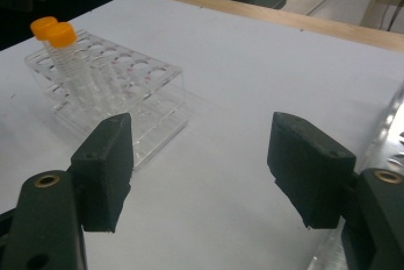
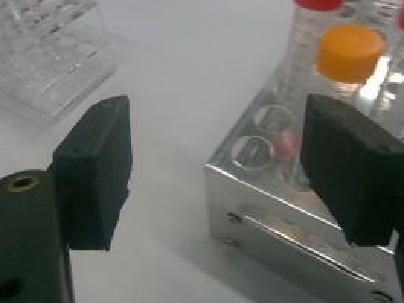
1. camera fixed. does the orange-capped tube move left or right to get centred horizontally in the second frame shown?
Left
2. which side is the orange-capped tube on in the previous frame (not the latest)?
Left
